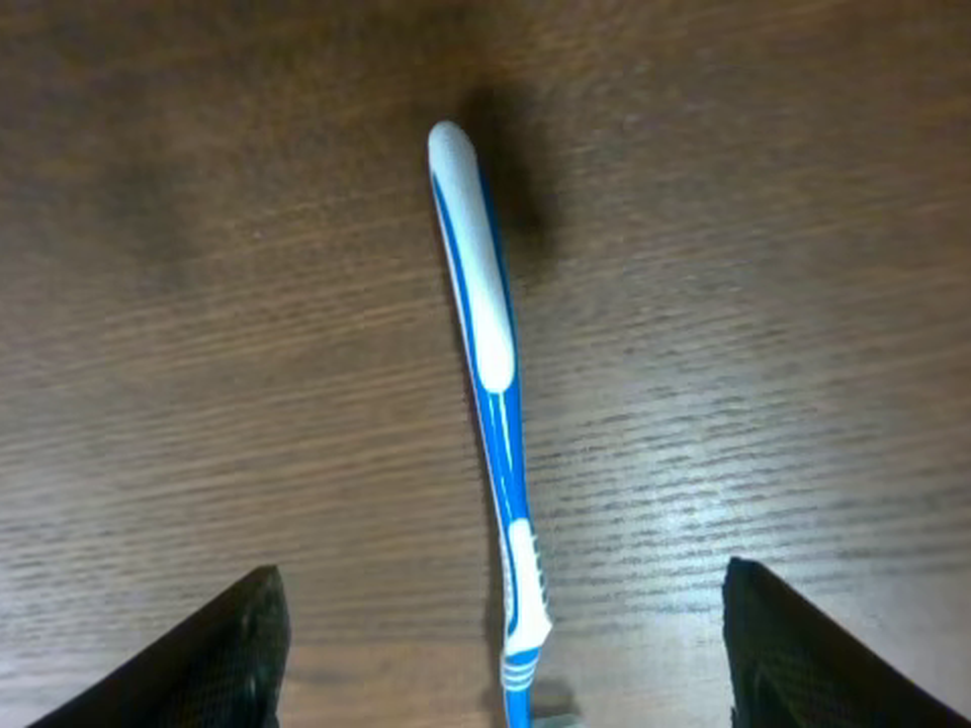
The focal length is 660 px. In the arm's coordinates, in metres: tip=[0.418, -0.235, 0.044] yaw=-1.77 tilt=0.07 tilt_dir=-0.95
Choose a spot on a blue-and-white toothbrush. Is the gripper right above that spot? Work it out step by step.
Blue-and-white toothbrush: at (478, 271)
Going straight down, the gripper lands at: (478, 453)
Gap right in the picture ≈ -0.001 m
Gap up in the picture ≈ 0.040 m
Picture right, in the arm's axes = (cos(yaw), sin(yaw)) = (cos(-1.77), sin(-1.77)) = (-0.198, -0.980)
Picture up, in the arm's axes = (-sin(yaw), cos(yaw)) = (0.980, -0.198)
Move = gap right × picture right + gap up × picture up = -0.001 × (-0.198, -0.980) + 0.040 × (0.980, -0.198) = (0.039, -0.007) m
New position = tip + move = (0.418, -0.235) + (0.039, -0.007) = (0.457, -0.242) m
Distance to move = √(0.039² + (-0.007)²) = 0.040 m
Lined up (within 0.02 m)? 0.040 ≥ 0.02, so no
